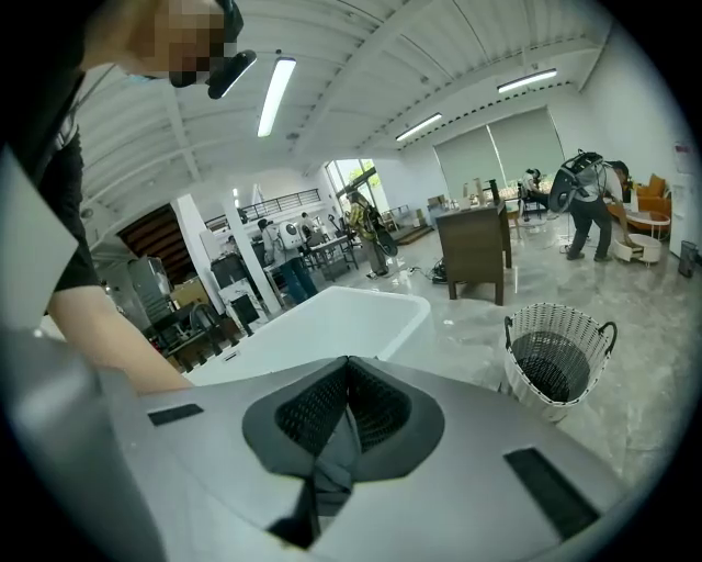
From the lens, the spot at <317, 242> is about 3.5 metres away.
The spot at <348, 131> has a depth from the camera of 2.8 metres.
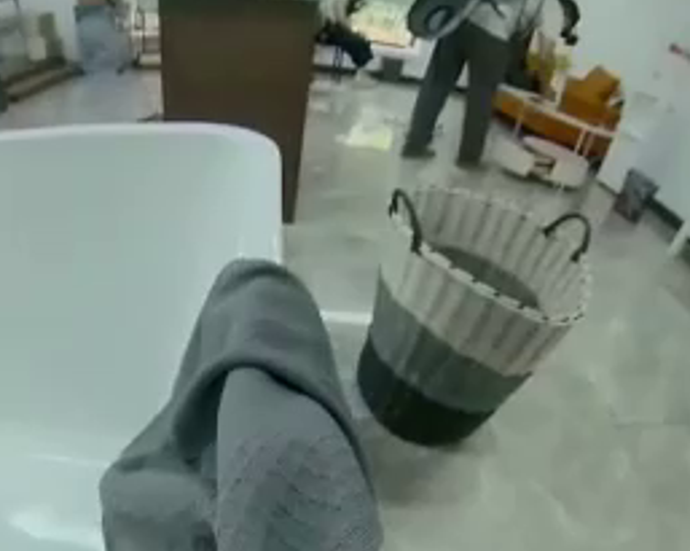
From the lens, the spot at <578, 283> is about 0.7 metres away.
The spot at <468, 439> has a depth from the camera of 0.9 metres.
